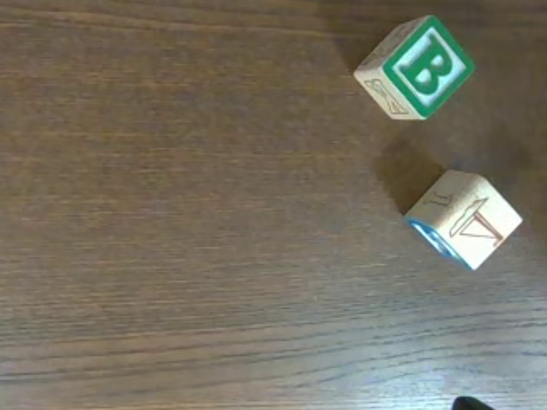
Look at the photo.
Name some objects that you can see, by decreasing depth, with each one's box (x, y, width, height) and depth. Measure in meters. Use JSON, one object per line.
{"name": "wooden alphabet block", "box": [406, 170, 116, 99], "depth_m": 0.234}
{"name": "wooden alphabet block", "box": [354, 15, 119, 104], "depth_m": 0.218}

